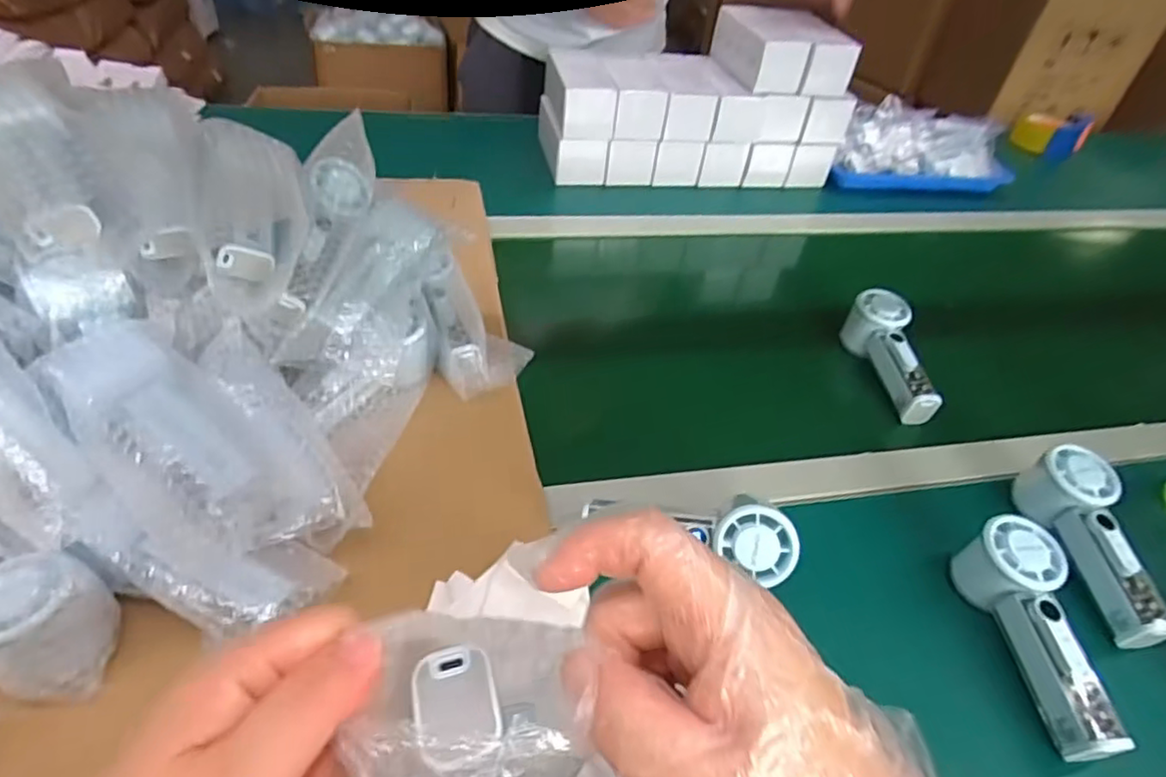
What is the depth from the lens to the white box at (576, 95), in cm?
92.5
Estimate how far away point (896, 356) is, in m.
0.654
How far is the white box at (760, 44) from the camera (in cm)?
95.1
